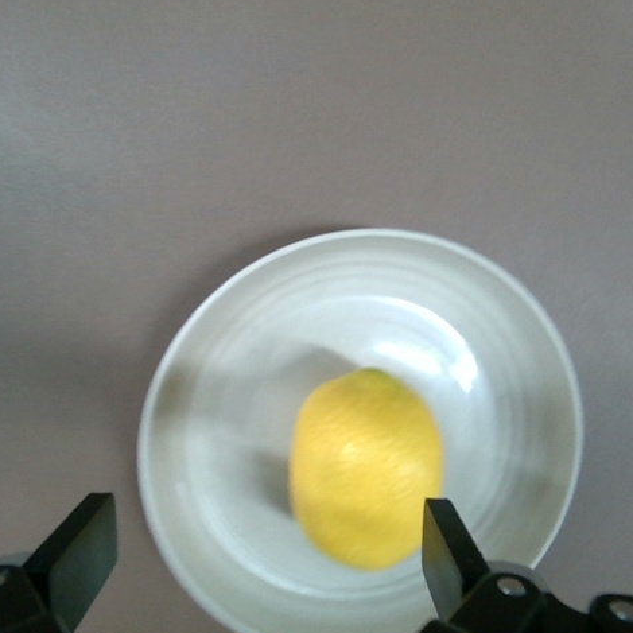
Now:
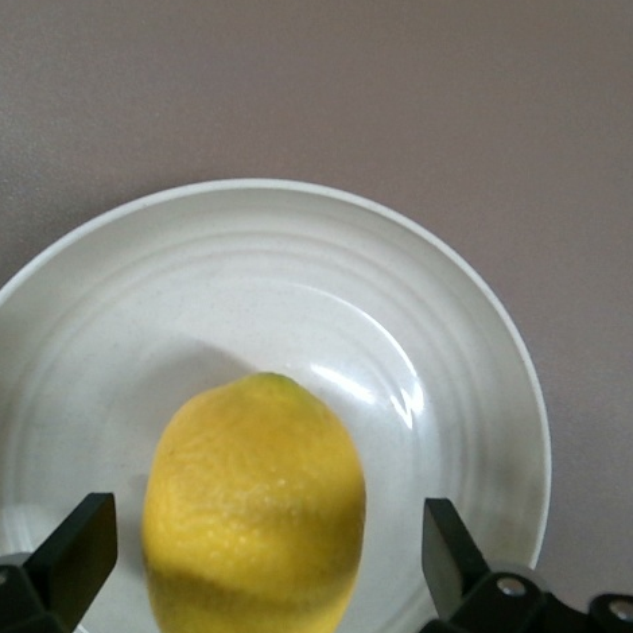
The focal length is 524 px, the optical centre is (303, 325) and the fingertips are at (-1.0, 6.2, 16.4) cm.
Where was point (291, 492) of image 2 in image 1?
[394, 447]
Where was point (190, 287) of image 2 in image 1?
[304, 305]
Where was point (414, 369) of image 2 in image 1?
[472, 354]
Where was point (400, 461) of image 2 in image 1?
[465, 422]
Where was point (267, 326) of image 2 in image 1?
[360, 328]
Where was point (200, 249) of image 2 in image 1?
[310, 279]
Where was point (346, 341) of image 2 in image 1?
[420, 335]
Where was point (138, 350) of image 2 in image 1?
[269, 353]
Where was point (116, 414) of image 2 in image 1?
[257, 398]
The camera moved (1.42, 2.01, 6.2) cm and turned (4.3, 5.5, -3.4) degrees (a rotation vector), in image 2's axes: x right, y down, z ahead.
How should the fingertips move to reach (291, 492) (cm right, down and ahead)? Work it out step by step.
Same point in image 1: (394, 447)
Lens distortion: small
With the camera's turn undone = (394, 447) rotated by (-4.3, -5.5, 3.4) degrees = (336, 491)
Parallax in x = 336 - 291 = 45 px
Pixels from centre = 336 - 303 = 33 px
Depth = (focal length · move right - pixels from centre · move ahead) / parallax = (524 · 1.42 - 33 · 6.2) / 45 = (744.08 - 204.6) / 45 = 539.48 / 45 = 12.0 cm
Right of the camera = (x - centre x) · depth / focal length = (291 - 303) · 12.0 / 524 = -0.3 cm
Down from the camera = (y - centre y) · depth / focal length = (492 - 325) · 12.0 / 524 = 3.8 cm
Offset = (right, down, depth) - fingertips = (-0.3, 3.8, 12.0) - (-1.0, 6.2, 16.4) = (0.7, -2.4, -4.4) cm
Would closing now pinch that exact spot? no
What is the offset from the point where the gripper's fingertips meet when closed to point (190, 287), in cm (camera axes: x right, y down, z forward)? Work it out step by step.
Same point in image 1: (304, 305)
Lens distortion: small
With the camera's turn undone = (304, 305) rotated by (-4.3, -5.5, 3.4) degrees = (254, 343)
Parallax in x = 254 - 190 = 64 px
Pixels from centre = 254 - 303 = -49 px
Depth = (focal length · move right - pixels from centre · move ahead) / parallax = (524 · 1.42 - (-49) · 6.2) / 64 = (744.08 - (-303.8)) / 64 = 1047.88 / 64 = 16.4 cm
Right of the camera = (x - centre x) · depth / focal length = (190 - 303) · 16.4 / 524 = -3.5 cm
Down from the camera = (y - centre y) · depth / focal length = (287 - 325) · 16.4 / 524 = -1.2 cm
Offset = (right, down, depth) - fingertips = (-3.5, -1.2, 16.4) - (-1.0, 6.2, 16.4) = (-2.5, -7.4, 0.0) cm
Would closing now pinch that exact spot? no
